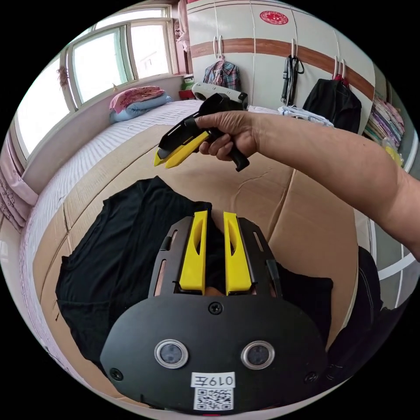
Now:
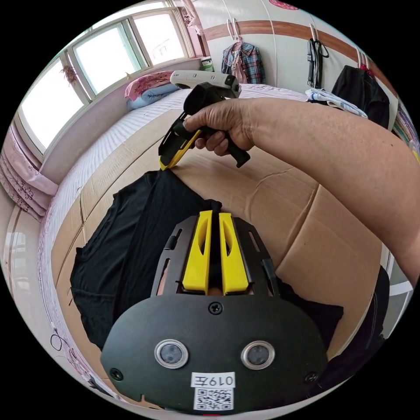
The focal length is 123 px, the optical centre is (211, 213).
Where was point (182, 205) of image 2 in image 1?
[176, 206]
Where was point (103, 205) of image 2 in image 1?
[90, 213]
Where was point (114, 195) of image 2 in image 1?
[104, 201]
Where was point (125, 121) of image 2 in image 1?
[108, 134]
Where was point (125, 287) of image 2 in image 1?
[121, 290]
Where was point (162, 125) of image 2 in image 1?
[148, 139]
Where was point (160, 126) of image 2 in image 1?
[146, 139]
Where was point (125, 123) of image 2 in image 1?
[109, 135]
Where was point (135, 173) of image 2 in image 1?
[125, 182]
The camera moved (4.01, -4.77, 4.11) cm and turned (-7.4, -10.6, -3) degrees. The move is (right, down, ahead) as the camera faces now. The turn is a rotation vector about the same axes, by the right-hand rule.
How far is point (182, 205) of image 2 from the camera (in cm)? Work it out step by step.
Match in image 1: (176, 206)
Lens distortion: small
Without the rotation = (176, 206) rotated by (7.4, 10.6, 3) degrees = (200, 189)
Parallax in x = 200 - 182 = 18 px
Pixels from centre = 200 - 211 = -11 px
Depth = (focal length × move right - pixels from centre × move ahead) / parallax = (123 × 4.01 - (-11) × 4.11) / 18 = (493.23 - (-45.21)) / 18 = 538.44 / 18 = 29.9 cm
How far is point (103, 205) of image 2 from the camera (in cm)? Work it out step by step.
Match in image 1: (90, 213)
Lens distortion: too large to triangulate
Depth ≈ 42.8 cm
